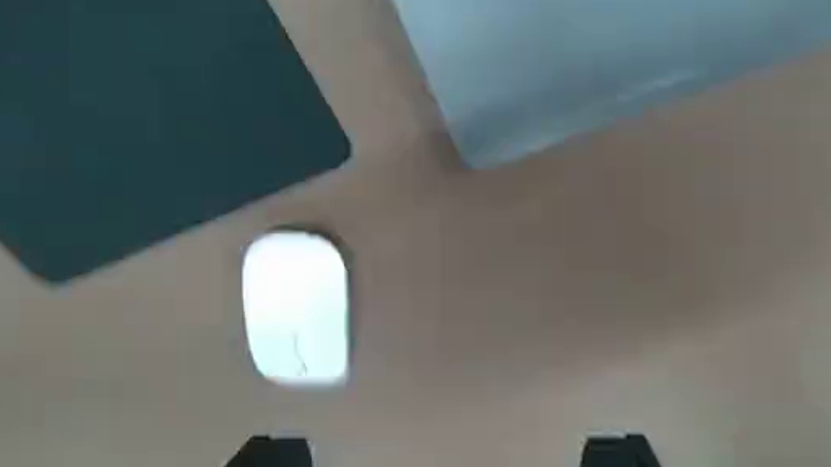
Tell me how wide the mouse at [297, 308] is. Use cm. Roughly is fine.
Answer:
Maybe 6 cm.
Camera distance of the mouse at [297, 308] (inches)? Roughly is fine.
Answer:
About 14 in.
